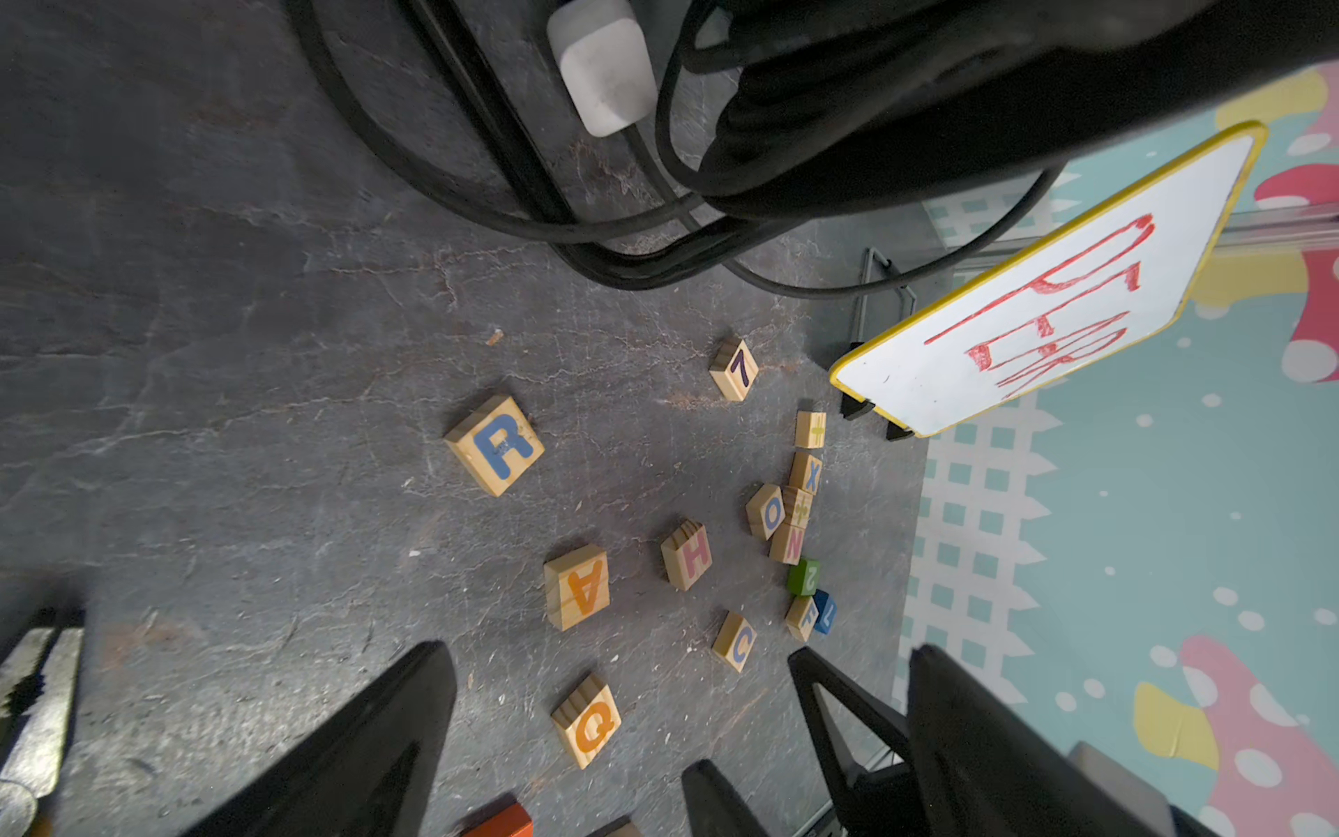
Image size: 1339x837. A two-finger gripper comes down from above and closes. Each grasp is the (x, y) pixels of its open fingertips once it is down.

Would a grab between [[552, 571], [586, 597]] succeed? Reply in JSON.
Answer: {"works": false, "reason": "too_narrow"}

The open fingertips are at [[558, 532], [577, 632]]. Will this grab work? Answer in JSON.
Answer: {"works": true}

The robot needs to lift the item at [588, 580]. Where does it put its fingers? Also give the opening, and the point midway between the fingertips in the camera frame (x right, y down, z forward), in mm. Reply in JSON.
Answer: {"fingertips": [[527, 603], [610, 564]], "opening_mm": 52, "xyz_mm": [-54, 86, 245]}

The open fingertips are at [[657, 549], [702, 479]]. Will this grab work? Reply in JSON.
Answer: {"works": false, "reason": "slips"}

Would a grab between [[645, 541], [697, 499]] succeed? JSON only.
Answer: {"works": false, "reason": "misses"}

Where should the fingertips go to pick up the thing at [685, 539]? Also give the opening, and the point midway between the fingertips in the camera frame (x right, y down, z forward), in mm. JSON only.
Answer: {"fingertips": [[669, 503], [690, 599]], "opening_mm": 72, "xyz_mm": [4, 90, 307]}

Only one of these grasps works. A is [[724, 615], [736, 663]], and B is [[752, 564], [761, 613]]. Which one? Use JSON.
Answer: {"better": "A", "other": "misses"}

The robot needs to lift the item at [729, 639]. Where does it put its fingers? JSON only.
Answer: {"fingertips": [[714, 675], [744, 605]]}

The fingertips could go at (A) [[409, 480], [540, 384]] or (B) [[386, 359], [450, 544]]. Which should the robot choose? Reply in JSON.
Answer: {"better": "A", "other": "misses"}

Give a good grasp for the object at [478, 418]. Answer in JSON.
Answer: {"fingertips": [[441, 487], [534, 403]]}

